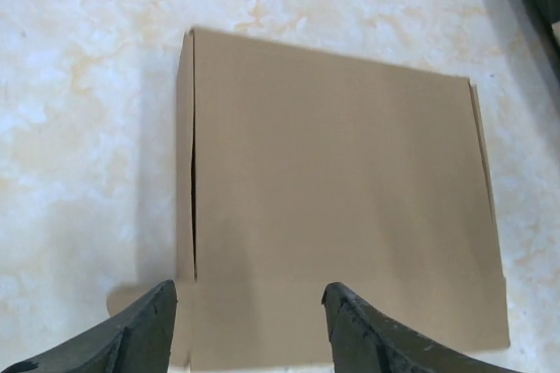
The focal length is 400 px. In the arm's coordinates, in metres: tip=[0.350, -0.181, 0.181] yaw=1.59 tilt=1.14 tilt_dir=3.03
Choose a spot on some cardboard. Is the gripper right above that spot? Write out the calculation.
Cardboard: pixel (330, 168)
Spot straight below the gripper: (211, 312)
Gap right in the image ≈ 0.085 m
Gap up in the image ≈ 0.106 m
Image right, in the arm's axes = (cos(yaw), sin(yaw)) = (cos(1.59), sin(1.59)) = (-0.019, 1.000)
Image up, in the arm's axes = (-sin(yaw), cos(yaw)) = (-1.000, -0.019)
Move = gap right × image right + gap up × image up = 0.085 × (-0.019, 1.000) + 0.106 × (-1.000, -0.019) = (-0.108, 0.083) m
Goal = tip + move = (0.350, -0.181) + (-0.108, 0.083) = (0.242, -0.098) m
Distance to move = √((-0.108)² + 0.083²) = 0.136 m
Lined up (within 0.02 m)? 0.136 ≥ 0.02, so no
